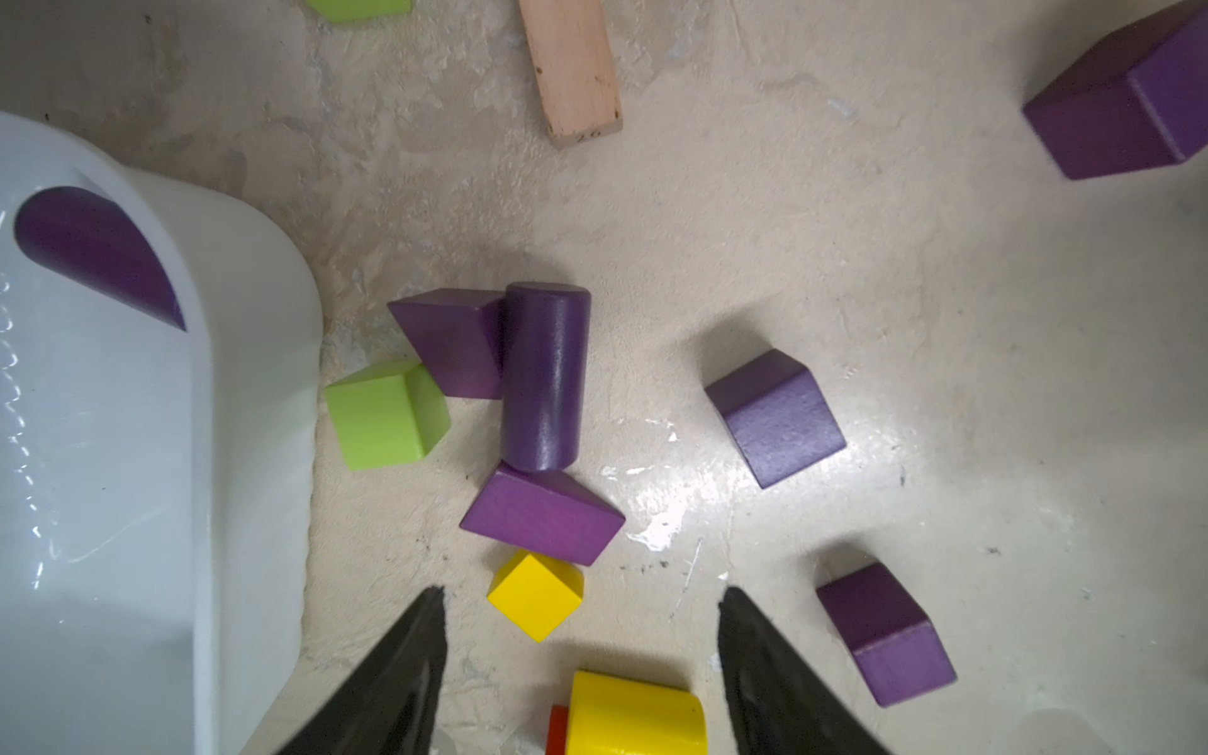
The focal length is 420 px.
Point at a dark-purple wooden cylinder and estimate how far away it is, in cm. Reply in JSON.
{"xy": [547, 310], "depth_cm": 13.4}
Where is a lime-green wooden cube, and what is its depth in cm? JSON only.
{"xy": [387, 410], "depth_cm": 14.7}
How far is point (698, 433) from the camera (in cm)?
17.1
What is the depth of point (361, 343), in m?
0.173
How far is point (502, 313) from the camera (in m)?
0.144
